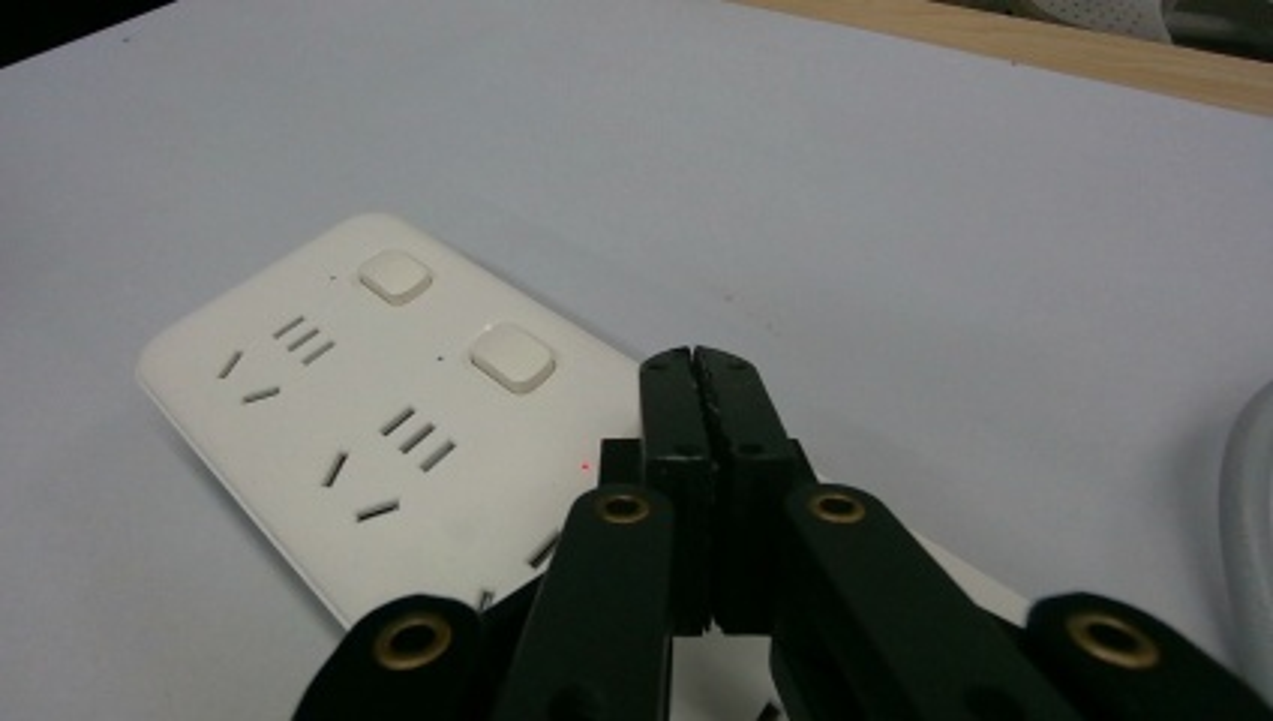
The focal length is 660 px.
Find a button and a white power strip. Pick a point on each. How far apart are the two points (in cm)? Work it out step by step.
Button: at (514, 358), depth ≈ 13.3 cm
White power strip: at (394, 404), depth ≈ 13.0 cm
Gap in the image plane ≈ 2.5 cm
Depth gap = 13.3 - 13.0 = 0.3 cm
Total distance = √(gap in the image plane² + depth gap²) = √(2.5² + 0.3²) = 2.5 cm
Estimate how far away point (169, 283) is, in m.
0.20
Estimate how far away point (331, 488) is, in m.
0.12
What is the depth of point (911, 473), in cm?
14.4
